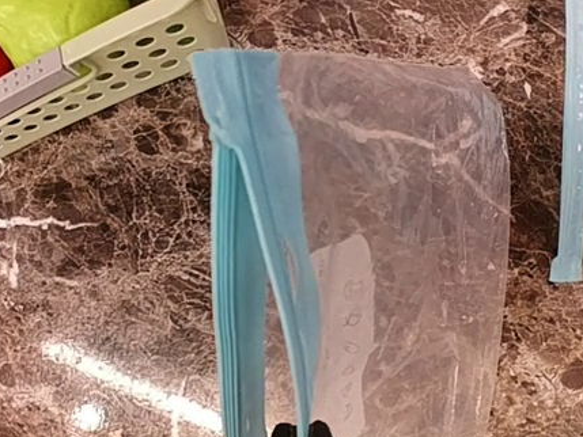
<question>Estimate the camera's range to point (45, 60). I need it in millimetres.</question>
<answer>159 mm, roughly.</answer>
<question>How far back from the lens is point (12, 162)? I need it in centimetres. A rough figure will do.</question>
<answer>Somewhere near 25 cm.</answer>
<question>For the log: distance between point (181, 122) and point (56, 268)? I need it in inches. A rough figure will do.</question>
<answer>It's about 4 in.</answer>
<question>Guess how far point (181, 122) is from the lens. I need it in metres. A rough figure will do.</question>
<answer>About 0.24 m from the camera.</answer>
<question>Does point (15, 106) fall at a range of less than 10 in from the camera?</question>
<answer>Yes.</answer>
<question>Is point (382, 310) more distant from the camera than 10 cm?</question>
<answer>Yes.</answer>
